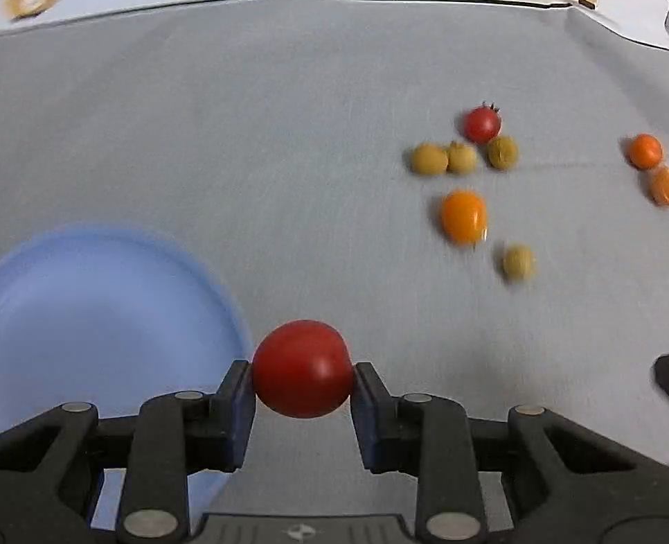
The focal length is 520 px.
From the point at (586, 454), how far is the point at (462, 440), in inches? Answer in JSON.
Answer: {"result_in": 0.9}
What's the camera depth reading for the point at (348, 378), in inches? Answer in JSON.
Answer: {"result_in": 5.4}
From the camera, how far is the point at (586, 454), in inches? Answer in JSON.
Answer: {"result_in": 3.2}
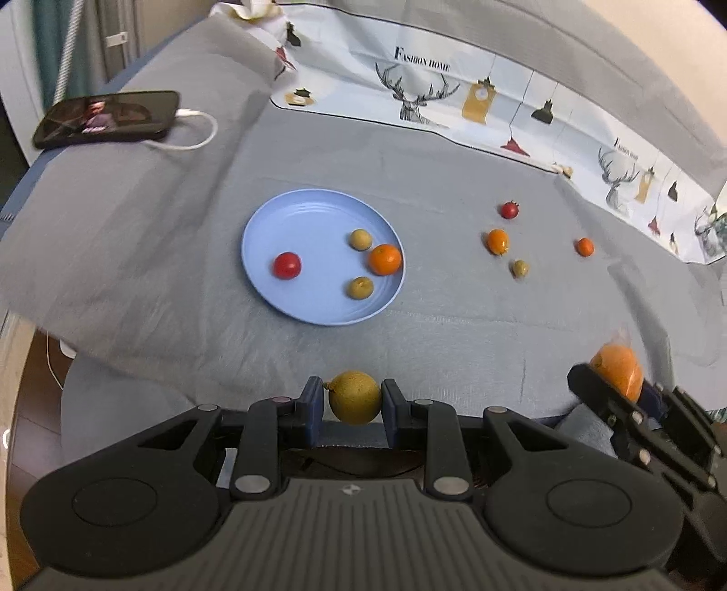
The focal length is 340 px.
From the point at (263, 268), how far is the point at (212, 44), in inches? Answer in JSON.
Answer: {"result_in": 12.6}
What's the camera depth reading for the point at (212, 44), in inches? Answer in JSON.
Answer: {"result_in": 12.7}
From the camera, how far is the point at (594, 305), in inches? Answer in JSON.
Answer: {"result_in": 19.5}
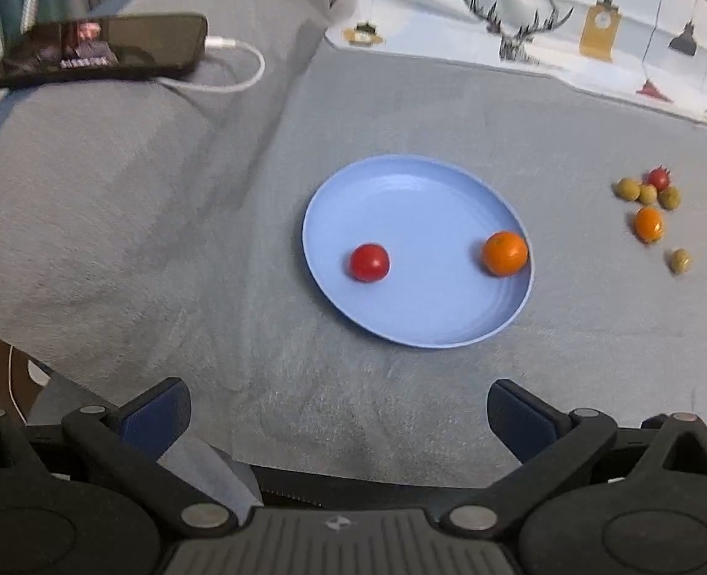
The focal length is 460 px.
From the point at (18, 117), how far is the point at (208, 509), in inches? Answer in JSON.
Answer: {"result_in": 10.8}
What's the camera depth reading for the point at (208, 509), in inches? Answer in JSON.
Answer: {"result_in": 2.4}
From the camera, how far is the point at (550, 310), in inches? Answer in JSON.
Answer: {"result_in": 14.6}
